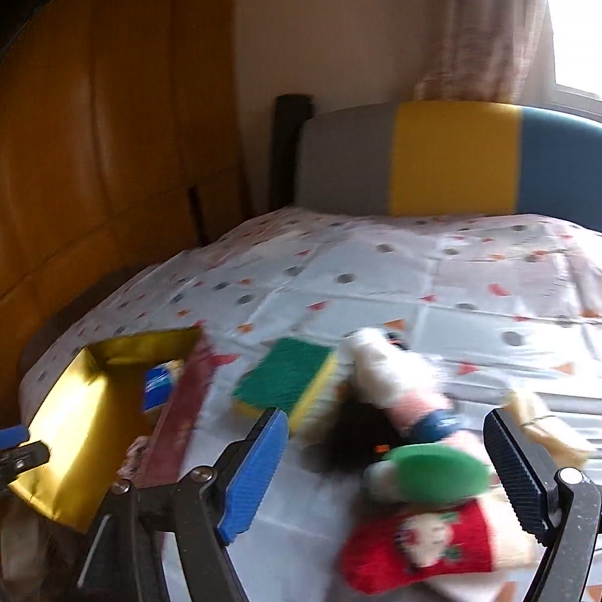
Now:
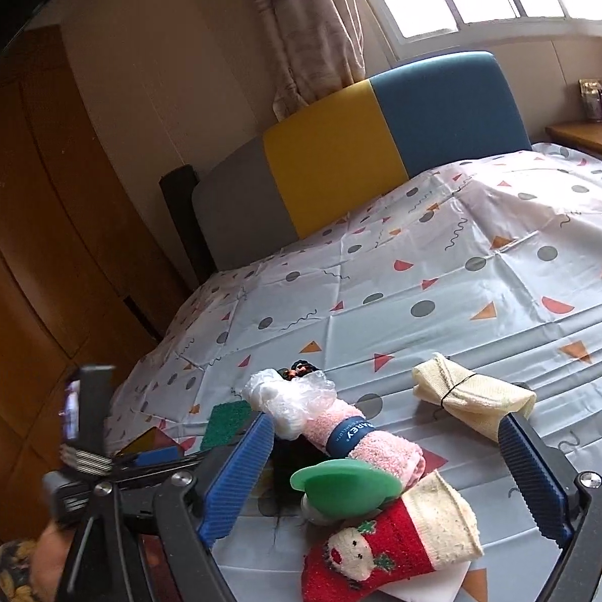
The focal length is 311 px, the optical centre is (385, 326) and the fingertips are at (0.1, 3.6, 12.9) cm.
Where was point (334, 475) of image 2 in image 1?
[444, 459]
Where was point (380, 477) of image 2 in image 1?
[481, 474]
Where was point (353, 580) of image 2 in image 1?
[413, 564]
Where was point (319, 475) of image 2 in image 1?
[429, 455]
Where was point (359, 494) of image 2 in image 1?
[454, 484]
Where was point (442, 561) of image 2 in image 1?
[503, 564]
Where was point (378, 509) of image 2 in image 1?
[457, 503]
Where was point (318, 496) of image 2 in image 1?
[417, 474]
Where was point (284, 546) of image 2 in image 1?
[323, 509]
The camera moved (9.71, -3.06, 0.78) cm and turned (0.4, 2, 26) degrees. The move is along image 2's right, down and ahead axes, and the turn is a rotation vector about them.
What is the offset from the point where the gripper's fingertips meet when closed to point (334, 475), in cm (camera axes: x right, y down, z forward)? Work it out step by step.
Same point in image 1: (444, 459)
Lens distortion: too large to triangulate
Estimated depth ≈ 17.6 cm
Right of the camera ≈ -3.1 cm
Down from the camera ≈ 9.2 cm
Offset = (right, down, depth) - fingertips = (-3.1, 9.2, 17.6) - (0.1, 3.6, 12.9) = (-3.2, 5.6, 4.7) cm
Between the fingers? no
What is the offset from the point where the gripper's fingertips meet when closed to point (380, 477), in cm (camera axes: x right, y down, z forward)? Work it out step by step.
Same point in image 1: (481, 474)
Lens distortion: too large to triangulate
Estimated depth ≈ 17.7 cm
Right of the camera ≈ -0.3 cm
Down from the camera ≈ 9.4 cm
Offset = (right, down, depth) - fingertips = (-0.3, 9.4, 17.7) - (0.1, 3.6, 12.9) = (-0.4, 5.8, 4.8) cm
Between the fingers? no
